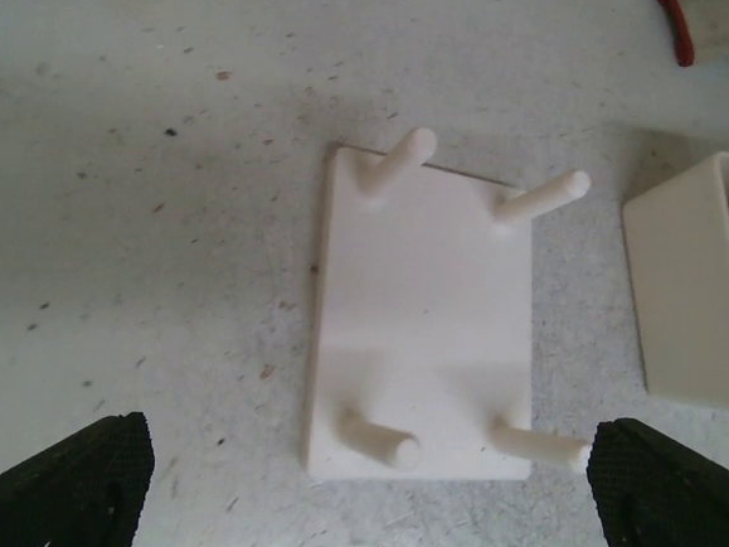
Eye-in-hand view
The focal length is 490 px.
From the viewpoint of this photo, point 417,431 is 23.6 centimeters away.
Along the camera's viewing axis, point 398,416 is 23.4 centimeters out.
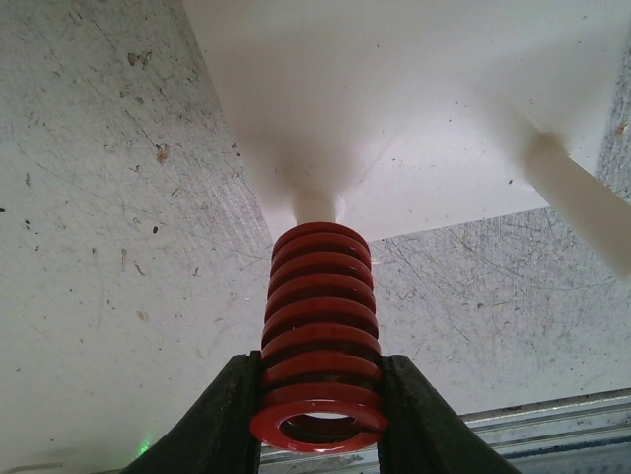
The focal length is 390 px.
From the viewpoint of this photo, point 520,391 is 24.8 centimeters away.
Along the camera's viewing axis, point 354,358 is 8.3 centimeters out.
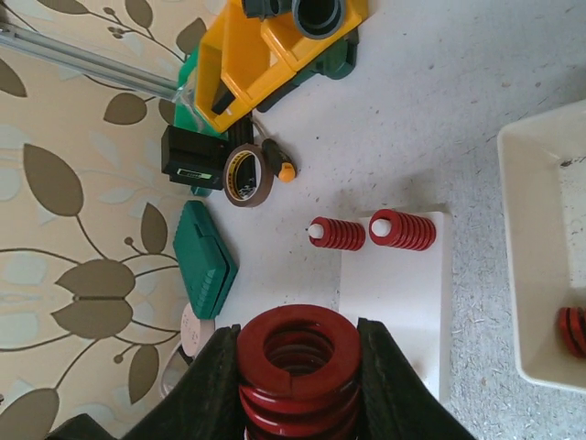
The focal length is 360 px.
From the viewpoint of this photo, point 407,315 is 31.2 centimeters away.
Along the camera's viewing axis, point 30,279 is 62.6 centimeters out.
